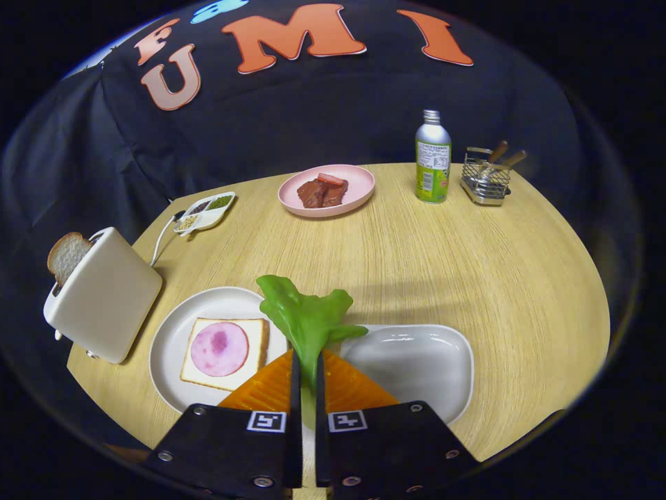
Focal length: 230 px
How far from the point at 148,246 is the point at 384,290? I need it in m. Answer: About 0.625 metres, straight-line.
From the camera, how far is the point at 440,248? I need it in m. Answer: Close to 0.306 metres.
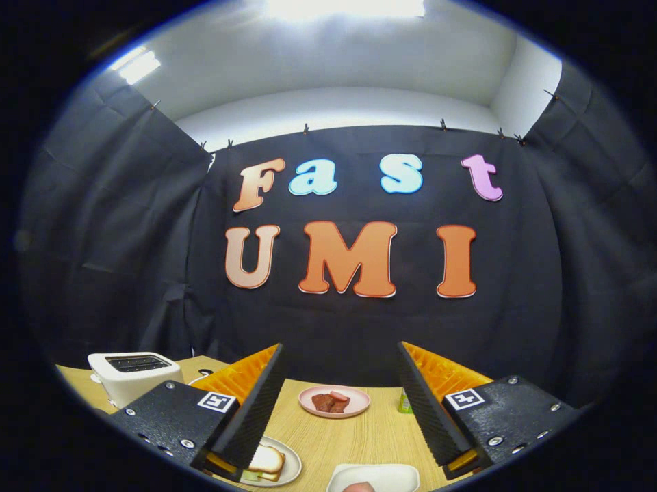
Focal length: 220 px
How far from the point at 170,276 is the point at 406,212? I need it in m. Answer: About 1.242 metres, straight-line.
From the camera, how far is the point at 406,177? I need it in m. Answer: Close to 0.943 metres.
